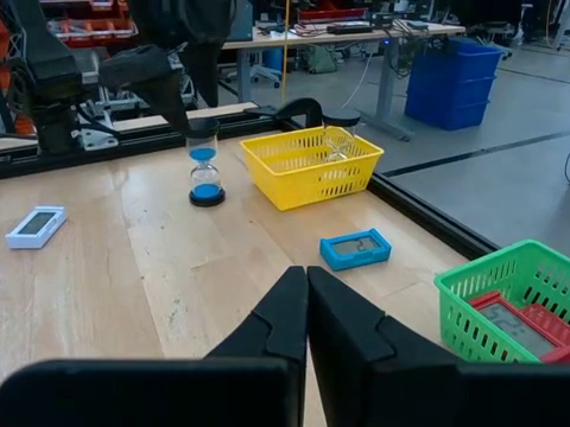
Prompt: What is the direct line distance between the spot at <200, 65> and the spot at <569, 310> in centimetres? Number only.
Response: 40.8

Prompt: What is the direct line distance between the spot at <546, 260> and the spot at <422, 83> in centimetres? Number only.
Response: 289.2

Prompt: What is the direct line distance between the spot at <327, 82> and the spot at <323, 210> in centimetres? Number only.
Response: 348.6

Prompt: What is the range offset of the spot at <327, 82> behind the spot at <422, 83> in centimetres? Number only.
Response: 80.2

